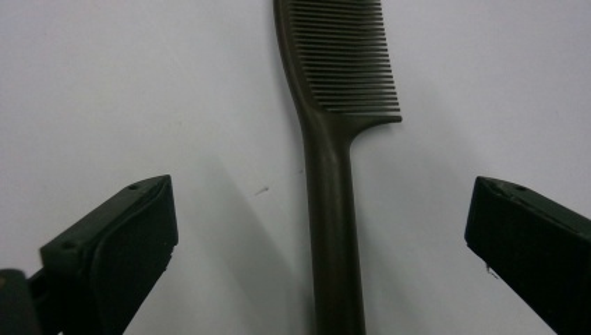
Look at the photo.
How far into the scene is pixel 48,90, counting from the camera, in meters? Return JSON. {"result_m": 0.127}
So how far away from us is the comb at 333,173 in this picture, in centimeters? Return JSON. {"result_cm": 12.1}
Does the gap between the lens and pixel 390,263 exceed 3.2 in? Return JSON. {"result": true}
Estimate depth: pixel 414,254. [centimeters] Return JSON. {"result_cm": 13.4}
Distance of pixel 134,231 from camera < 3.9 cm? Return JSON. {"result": false}
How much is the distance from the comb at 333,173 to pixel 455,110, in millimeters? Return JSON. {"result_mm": 71}
